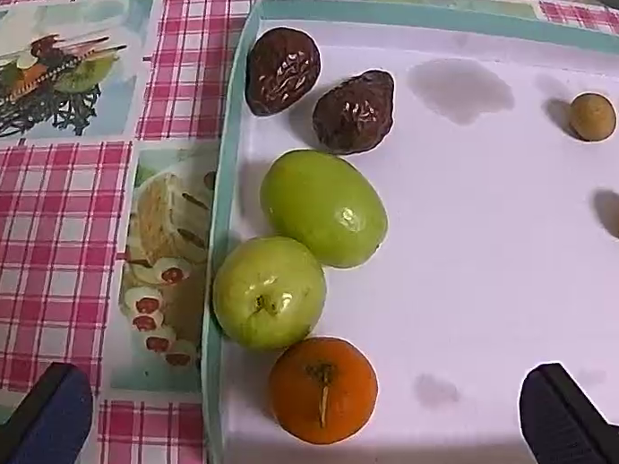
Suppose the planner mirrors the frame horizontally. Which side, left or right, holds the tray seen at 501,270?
Left.
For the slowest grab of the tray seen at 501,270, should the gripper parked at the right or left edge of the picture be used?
Left.
